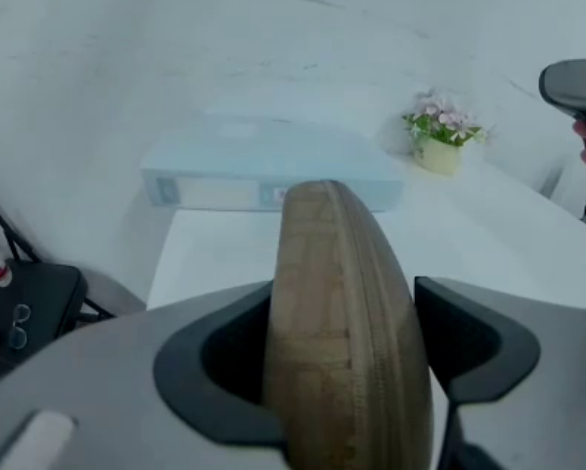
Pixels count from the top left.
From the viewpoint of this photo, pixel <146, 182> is 24 cm away.
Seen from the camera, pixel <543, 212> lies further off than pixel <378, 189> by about 8 cm.
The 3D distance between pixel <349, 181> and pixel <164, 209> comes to 24 cm.
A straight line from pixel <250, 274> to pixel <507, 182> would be 73 cm long.
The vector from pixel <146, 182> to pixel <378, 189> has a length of 28 cm.
